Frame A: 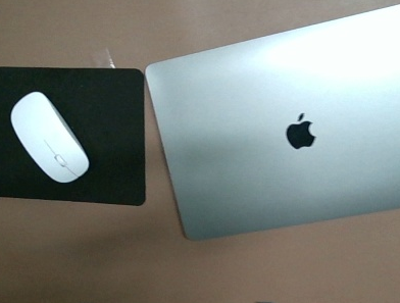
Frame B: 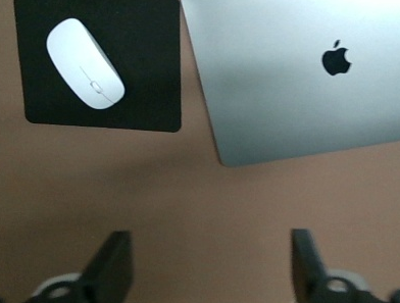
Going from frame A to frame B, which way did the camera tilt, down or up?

Down.

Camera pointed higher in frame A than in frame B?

Yes.

